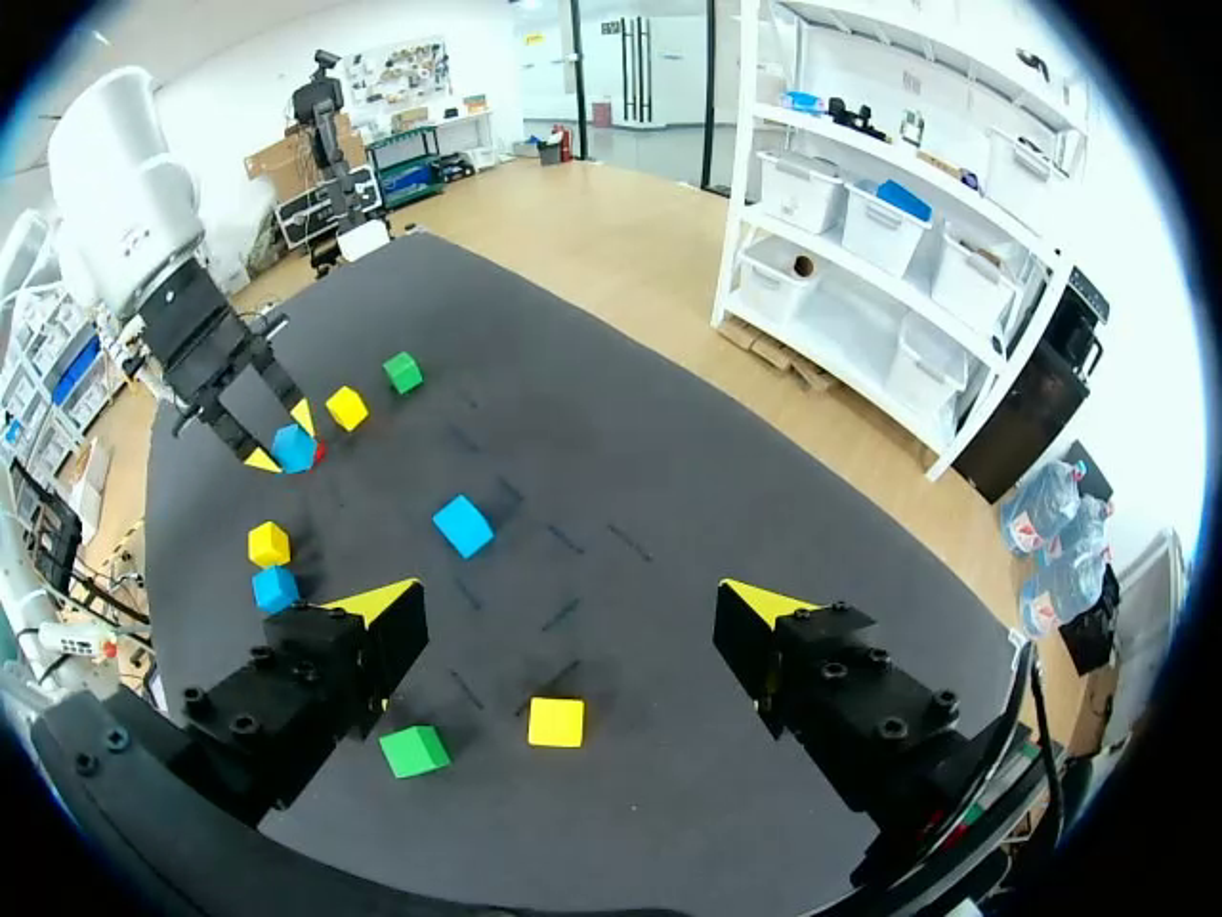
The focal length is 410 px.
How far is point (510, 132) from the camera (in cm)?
313.5
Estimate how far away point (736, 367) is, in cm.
143.0
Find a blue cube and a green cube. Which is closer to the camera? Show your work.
Blue cube: pixel (464, 526), depth ~ 27.9 cm
Green cube: pixel (413, 753), depth ~ 17.7 cm
Depths: 17.7 < 27.9
Closer: green cube
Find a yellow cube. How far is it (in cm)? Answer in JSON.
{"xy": [558, 721], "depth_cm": 19.4}
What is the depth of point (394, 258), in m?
0.628
